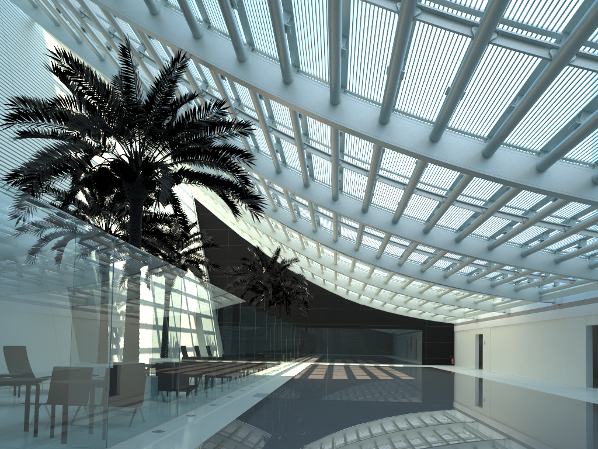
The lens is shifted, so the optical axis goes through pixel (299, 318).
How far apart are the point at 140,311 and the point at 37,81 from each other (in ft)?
53.1

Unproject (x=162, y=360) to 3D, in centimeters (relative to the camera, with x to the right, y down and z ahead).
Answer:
(-222, 67, 828)

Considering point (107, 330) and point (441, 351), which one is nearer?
point (107, 330)

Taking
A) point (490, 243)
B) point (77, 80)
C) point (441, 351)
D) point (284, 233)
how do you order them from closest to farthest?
1. point (77, 80)
2. point (490, 243)
3. point (284, 233)
4. point (441, 351)

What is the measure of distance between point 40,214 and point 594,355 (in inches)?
1105

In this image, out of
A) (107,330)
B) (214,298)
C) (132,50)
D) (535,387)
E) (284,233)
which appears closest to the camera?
(107,330)

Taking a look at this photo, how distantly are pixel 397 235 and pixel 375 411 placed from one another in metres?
6.39

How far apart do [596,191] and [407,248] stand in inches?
373

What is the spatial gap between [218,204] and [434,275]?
18.3 m

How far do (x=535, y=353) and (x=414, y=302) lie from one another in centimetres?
1065

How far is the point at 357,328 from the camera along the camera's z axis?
3974cm

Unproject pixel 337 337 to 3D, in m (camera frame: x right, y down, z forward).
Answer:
(2.89, 1.34, 38.49)

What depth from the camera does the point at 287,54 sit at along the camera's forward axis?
27.5ft

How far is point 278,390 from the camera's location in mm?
15151

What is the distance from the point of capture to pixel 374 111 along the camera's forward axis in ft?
30.0

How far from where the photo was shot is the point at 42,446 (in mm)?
4923

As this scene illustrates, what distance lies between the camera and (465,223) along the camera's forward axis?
46.7 ft

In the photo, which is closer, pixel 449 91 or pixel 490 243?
pixel 449 91

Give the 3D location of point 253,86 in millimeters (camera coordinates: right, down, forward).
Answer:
(-844, -4276, 9372)

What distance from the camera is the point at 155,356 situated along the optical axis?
7959 millimetres

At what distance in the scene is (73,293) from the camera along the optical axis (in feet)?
17.9

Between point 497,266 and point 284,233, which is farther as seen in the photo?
point 284,233

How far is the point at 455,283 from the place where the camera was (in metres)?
20.9
